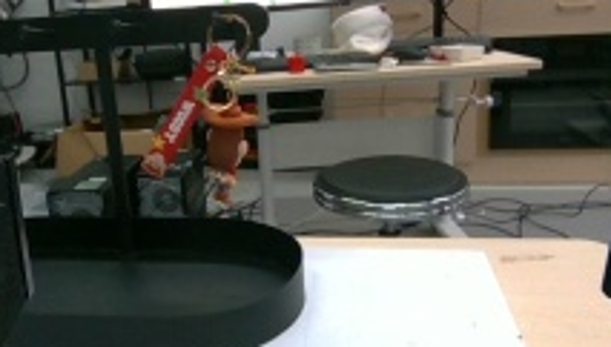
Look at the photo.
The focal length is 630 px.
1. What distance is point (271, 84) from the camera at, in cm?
Estimated at 149.7 cm.
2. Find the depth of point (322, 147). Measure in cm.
I'd say 204.3 cm.
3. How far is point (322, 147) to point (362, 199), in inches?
33.5 in or so.
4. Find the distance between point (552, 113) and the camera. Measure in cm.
The depth is 262.1 cm.
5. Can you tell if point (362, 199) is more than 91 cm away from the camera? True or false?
True
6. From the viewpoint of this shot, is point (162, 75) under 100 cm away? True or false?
False
